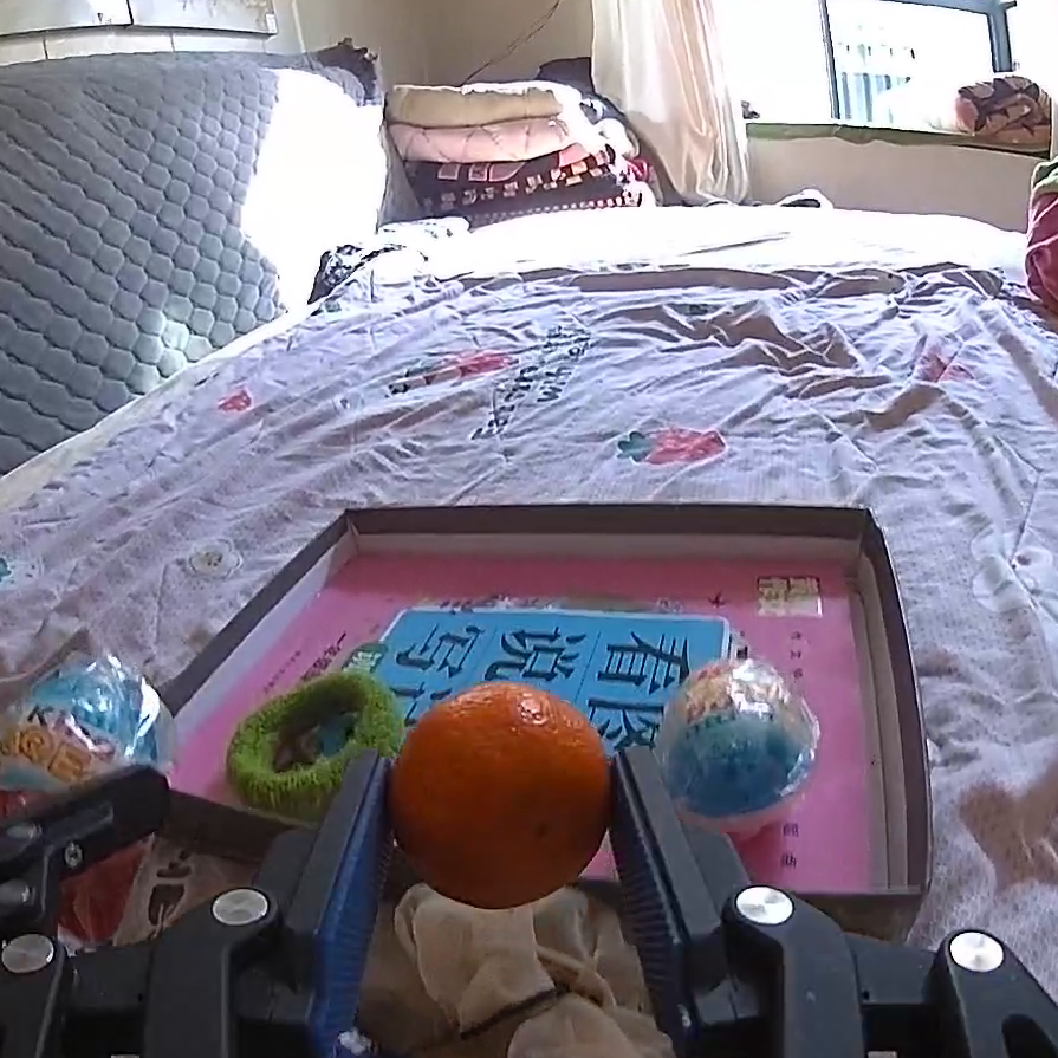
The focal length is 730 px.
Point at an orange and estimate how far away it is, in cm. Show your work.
Location: (501, 776)
Edges: (398, 842), (602, 747)
Apparent size = √((602 - 398)² + (842 - 747)²) = 225 px
Actual size ≈ 3.5 cm
Distance from the camera = focal length × actual size / apparent size = 730 × 3.5 / 225 = 11.4 cm
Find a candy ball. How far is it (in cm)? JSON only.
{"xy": [738, 738], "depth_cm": 20.2}
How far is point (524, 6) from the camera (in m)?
2.091
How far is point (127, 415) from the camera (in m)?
0.823
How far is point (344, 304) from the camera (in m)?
0.962
